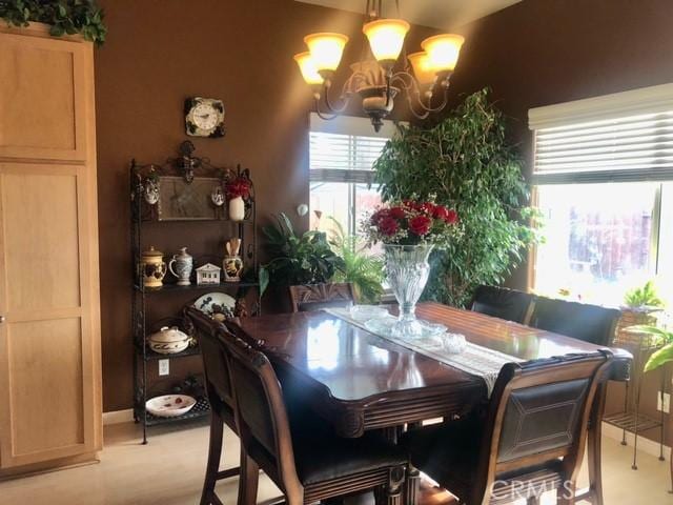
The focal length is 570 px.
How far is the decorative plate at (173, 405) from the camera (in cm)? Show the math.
Edges: (145, 404), (196, 404)
Real size ≈ 32.4 cm
Size in pixels = 196 - 145 = 51 px
Depth = focal length × real size / size in pixels = 570 × 32.4 / 51 = 362.1 cm
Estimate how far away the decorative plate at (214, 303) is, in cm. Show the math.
Edges: (192, 304), (235, 305)
Real size ≈ 29.9 cm
Size in pixels = √((235 - 192)² + (305 - 304)²) = 43 px
Depth = focal length × real size / size in pixels = 570 × 29.9 / 43 = 396.3 cm
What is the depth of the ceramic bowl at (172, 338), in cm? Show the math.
Edges: (147, 340), (191, 340)
Real size ≈ 27.4 cm
Size in pixels = 191 - 147 = 44 px
Depth = focal length × real size / size in pixels = 570 × 27.4 / 44 = 355.0 cm
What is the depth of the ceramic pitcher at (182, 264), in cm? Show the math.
Edges: (182, 247), (182, 286)
Real size ≈ 25.1 cm
Size in pixels = 286 - 247 = 39 px
Depth = focal length × real size / size in pixels = 570 × 25.1 / 39 = 366.8 cm
